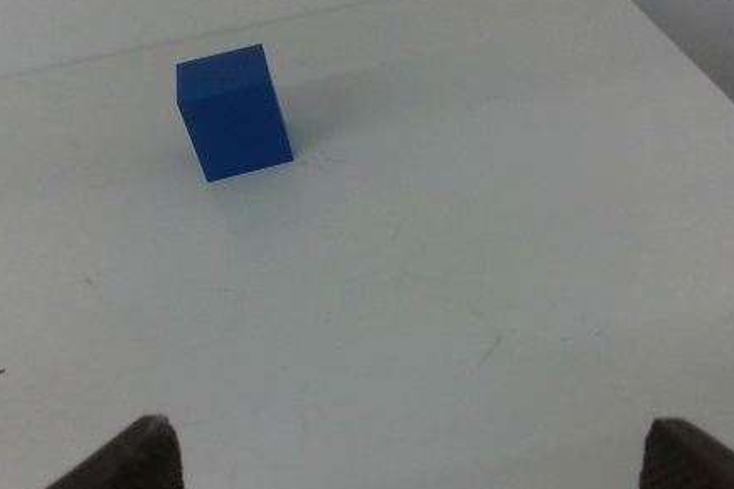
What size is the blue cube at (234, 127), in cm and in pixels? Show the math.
Actual size ≈ 6.8 cm
Opposite edges: (215, 56), (246, 171)
Size in pixels = √((246 − 215)² + (171 − 56)²) = 119 px
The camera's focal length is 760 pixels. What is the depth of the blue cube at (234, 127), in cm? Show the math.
Depth = focal length × actual size ÷ size in pixels = 760 × 6.8 ÷ 119 = 43.4 cm
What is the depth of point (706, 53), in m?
0.64
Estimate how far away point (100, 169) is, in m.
0.47
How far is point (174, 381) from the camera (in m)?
0.32
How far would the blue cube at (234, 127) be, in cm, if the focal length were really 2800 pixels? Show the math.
Depth = focal length × actual size ÷ size in pixels = 2800 × 6.8 ÷ 119 = 160.0 cm
